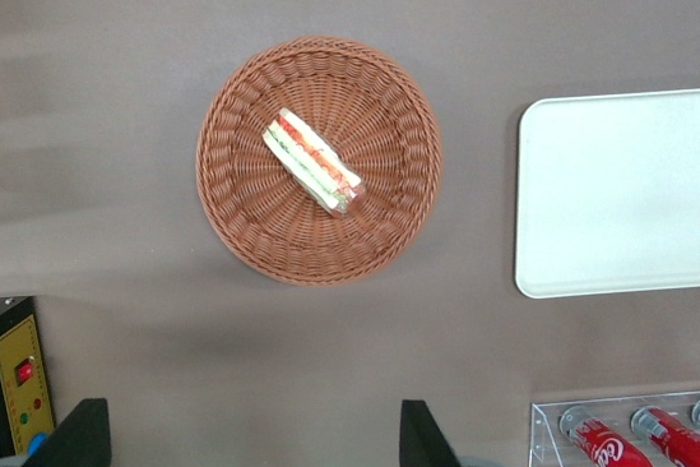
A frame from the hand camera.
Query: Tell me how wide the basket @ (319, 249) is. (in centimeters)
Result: 28.8
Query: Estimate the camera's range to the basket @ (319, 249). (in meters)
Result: 0.646
